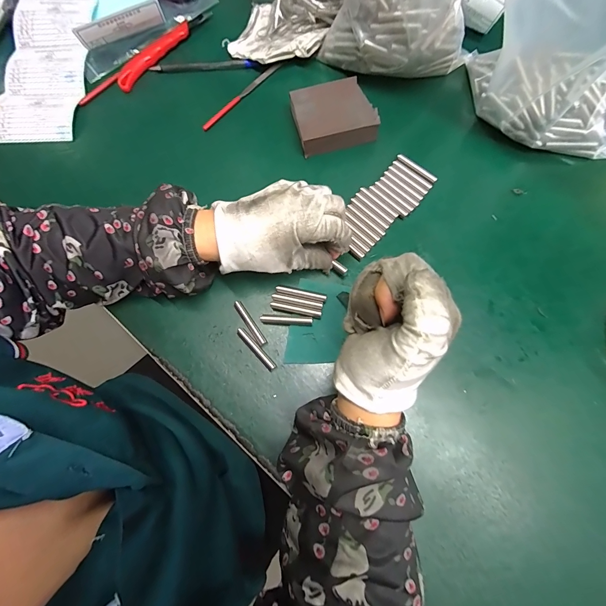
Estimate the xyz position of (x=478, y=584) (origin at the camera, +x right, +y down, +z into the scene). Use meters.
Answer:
(0.128, 0.205, 0.232)

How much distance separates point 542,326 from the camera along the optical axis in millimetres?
284

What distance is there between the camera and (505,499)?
9.73 inches

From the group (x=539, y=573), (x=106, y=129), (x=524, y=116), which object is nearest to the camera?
(x=539, y=573)

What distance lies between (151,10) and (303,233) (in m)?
0.355

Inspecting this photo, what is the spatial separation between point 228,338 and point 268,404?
70 millimetres

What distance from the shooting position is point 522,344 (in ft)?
0.921

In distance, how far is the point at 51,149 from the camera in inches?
14.91

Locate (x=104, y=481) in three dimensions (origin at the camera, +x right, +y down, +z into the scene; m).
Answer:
(-0.122, 0.110, 0.197)

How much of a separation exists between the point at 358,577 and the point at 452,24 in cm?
46.7

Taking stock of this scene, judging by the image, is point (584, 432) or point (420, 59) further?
point (420, 59)

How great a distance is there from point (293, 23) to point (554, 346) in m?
0.462

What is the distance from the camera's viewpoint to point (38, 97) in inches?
15.64

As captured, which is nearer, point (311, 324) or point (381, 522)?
point (381, 522)

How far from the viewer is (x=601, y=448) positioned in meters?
0.255

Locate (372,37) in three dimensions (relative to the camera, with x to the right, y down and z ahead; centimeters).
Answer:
(7.0, -26.7, 32.2)

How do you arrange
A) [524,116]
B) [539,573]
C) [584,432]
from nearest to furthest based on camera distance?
[539,573]
[584,432]
[524,116]

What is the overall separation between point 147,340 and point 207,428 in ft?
0.634

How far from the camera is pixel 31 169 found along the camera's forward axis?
37.5cm

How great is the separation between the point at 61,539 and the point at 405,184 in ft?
1.243

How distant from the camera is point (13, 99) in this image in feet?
1.305

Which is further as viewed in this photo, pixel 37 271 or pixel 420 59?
pixel 420 59

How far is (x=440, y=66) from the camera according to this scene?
1.182ft
